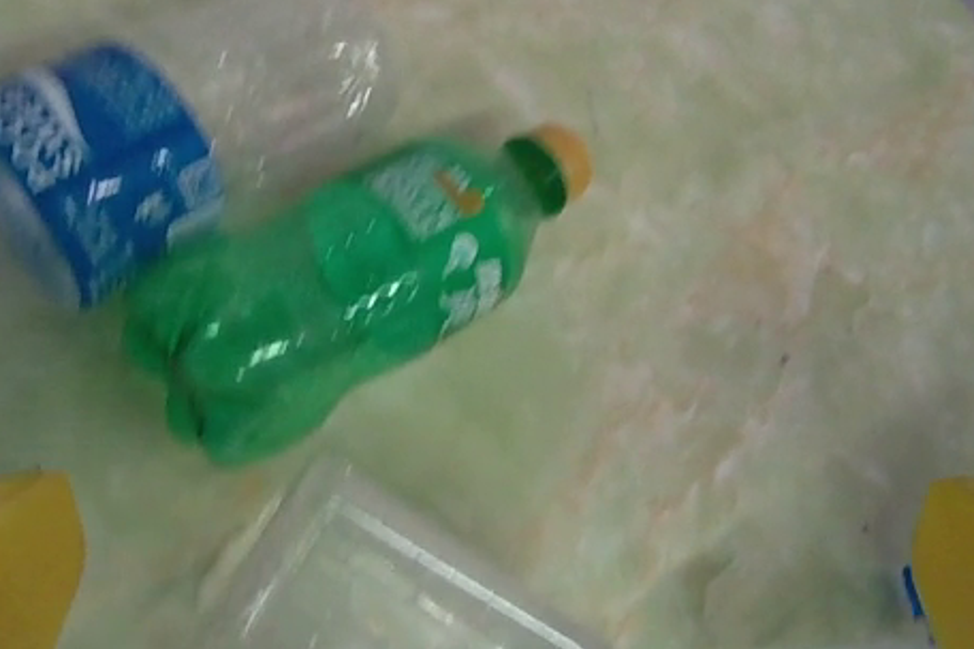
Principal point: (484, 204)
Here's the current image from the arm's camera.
Operator: Give me the signed offset of the blue label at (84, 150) from the camera along each of the axes x right, y down, z forward, in centimetres.
Robot: (-9.7, -1.3, 20.3)
Operator: Determine the 3D coordinates of the green bottle in the camera frame, defined as x right, y down, z forward, and express them in centimetres.
Robot: (-5.6, 3.0, 21.2)
